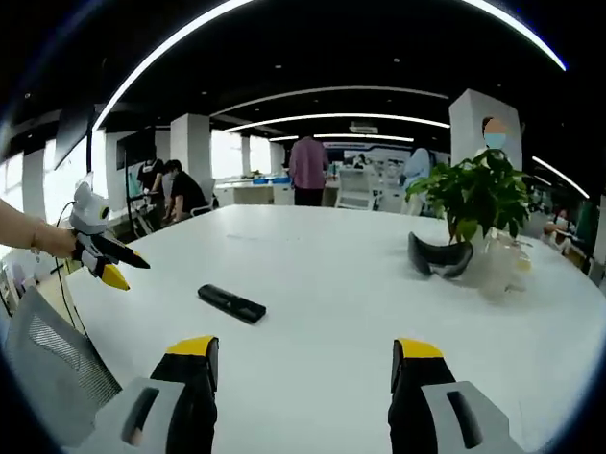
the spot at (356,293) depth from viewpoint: 36 centimeters
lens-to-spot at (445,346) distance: 21 centimeters
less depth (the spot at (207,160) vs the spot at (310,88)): the spot at (310,88)
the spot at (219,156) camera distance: 435 centimeters
